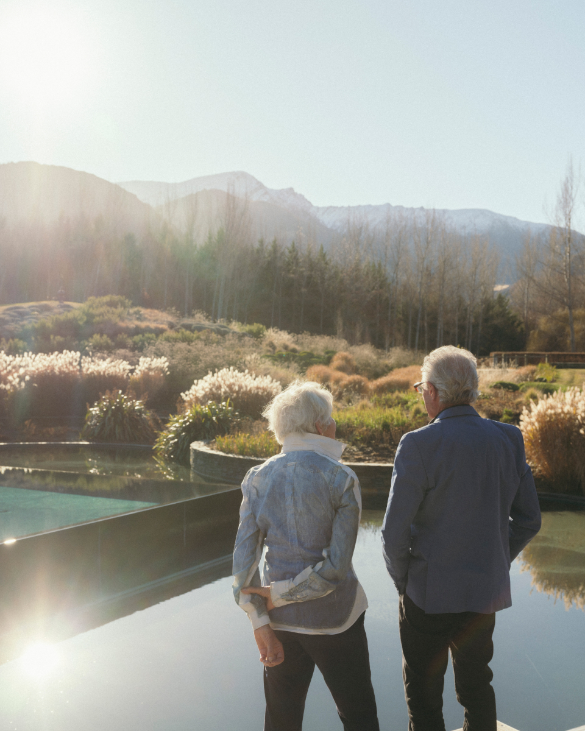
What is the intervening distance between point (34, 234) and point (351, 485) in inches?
2365

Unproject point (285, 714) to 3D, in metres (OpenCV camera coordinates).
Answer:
(-0.02, 1.13, 1.82)

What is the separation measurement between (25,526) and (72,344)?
1531 centimetres

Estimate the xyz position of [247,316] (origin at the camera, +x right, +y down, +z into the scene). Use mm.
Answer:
(-3605, -3949, 45125)

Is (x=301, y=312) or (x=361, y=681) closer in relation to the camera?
(x=361, y=681)

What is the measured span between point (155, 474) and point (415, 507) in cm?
578

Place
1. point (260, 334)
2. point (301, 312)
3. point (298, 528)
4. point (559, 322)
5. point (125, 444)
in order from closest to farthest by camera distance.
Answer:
point (298, 528) → point (125, 444) → point (260, 334) → point (559, 322) → point (301, 312)

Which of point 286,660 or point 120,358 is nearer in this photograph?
point 286,660

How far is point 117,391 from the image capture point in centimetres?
1062

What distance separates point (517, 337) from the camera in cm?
3966

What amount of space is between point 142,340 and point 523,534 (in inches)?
721

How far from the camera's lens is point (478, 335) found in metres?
39.2

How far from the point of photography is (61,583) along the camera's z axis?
3.54 metres

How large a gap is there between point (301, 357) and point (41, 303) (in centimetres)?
1226

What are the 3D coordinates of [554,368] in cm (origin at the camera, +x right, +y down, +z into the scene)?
(829, 11, 1775)

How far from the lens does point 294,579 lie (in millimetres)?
1768

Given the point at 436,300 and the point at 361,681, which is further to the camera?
the point at 436,300

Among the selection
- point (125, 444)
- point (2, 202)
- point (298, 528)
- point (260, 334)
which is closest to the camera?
point (298, 528)

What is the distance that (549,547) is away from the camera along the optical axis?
498 cm

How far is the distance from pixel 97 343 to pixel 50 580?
1554 centimetres

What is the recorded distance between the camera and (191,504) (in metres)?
4.48

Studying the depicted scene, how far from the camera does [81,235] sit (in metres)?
52.0

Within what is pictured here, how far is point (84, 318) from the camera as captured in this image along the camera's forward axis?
21.3 metres
